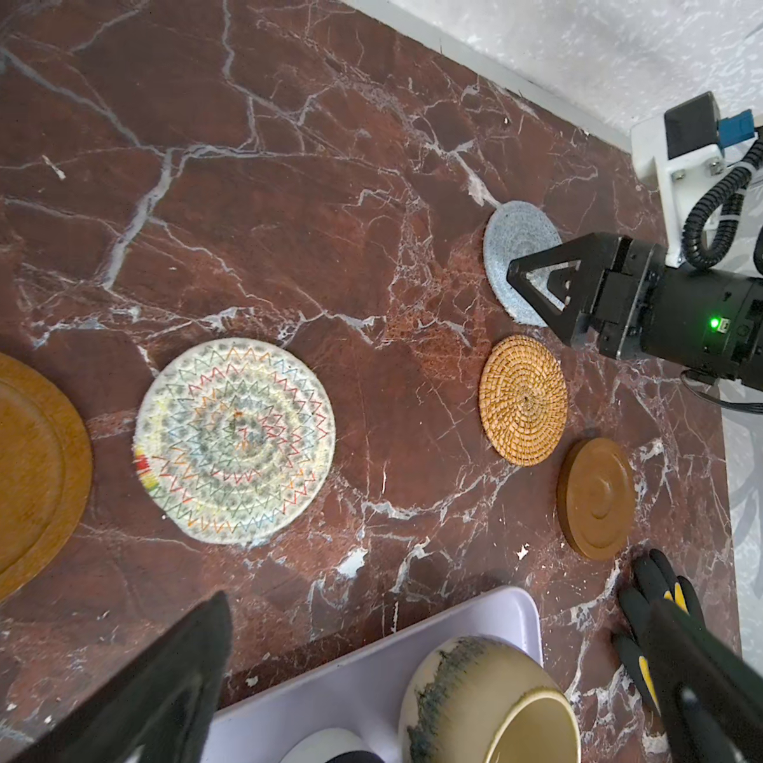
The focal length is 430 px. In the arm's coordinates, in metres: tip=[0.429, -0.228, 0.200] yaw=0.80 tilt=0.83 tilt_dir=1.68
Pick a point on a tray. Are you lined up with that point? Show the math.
Tray: pixel (350, 695)
Where the gripper would land if lowered vertically: (245, 517)
Offset right in the picture ~ 0.070 m
Offset up in the picture ~ -0.109 m
Picture right, in the arm's axes = (cos(yaw), sin(yaw)) = (cos(0.80), sin(0.80)) = (0.697, 0.717)
Picture up, in the arm's axes = (-sin(yaw), cos(yaw)) = (-0.717, 0.697)
Move = offset right * picture right + offset up * picture up = 0.070 * (0.697, 0.717) + (-0.109) * (-0.717, 0.697) = (0.127, -0.026) m
Target = tip + move = (0.429, -0.228) + (0.127, -0.026) = (0.556, -0.254) m
Length of the move = sqrt(0.127**2 + (-0.026)**2) = 0.130 m
Lined up (within 0.02 m)? 0.130 >= 0.02, so no
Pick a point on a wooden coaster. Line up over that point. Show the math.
Wooden coaster: pixel (524, 395)
Where the gripper would land if lowered vertically: (245, 517)
Offset right in the picture ~ 0.223 m
Offset up in the picture ~ 0.077 m
Picture right, in the arm's axes = (cos(yaw), sin(yaw)) = (cos(0.80), sin(0.80)) = (0.697, 0.717)
Picture up, in the arm's axes = (-sin(yaw), cos(yaw)) = (-0.717, 0.697)
Move = offset right * picture right + offset up * picture up = 0.223 * (0.697, 0.717) + 0.077 * (-0.717, 0.697) = (0.100, 0.214) m
Target = tip + move = (0.429, -0.228) + (0.100, 0.214) = (0.529, -0.014) m
Length of the move = sqrt(0.100**2 + 0.214**2) = 0.236 m
Already lined up (within 0.02 m)? 0.236 >= 0.02, so no
